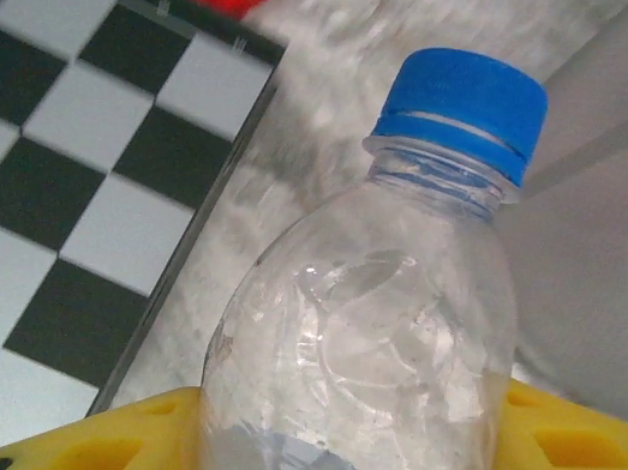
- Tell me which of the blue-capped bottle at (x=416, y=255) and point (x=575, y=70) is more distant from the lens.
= point (x=575, y=70)
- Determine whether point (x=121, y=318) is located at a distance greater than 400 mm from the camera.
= No.
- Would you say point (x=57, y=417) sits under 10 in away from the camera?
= Yes.
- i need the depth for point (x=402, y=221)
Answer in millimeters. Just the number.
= 75
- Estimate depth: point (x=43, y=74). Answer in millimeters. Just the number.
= 207
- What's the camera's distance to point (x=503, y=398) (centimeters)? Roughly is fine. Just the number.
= 7
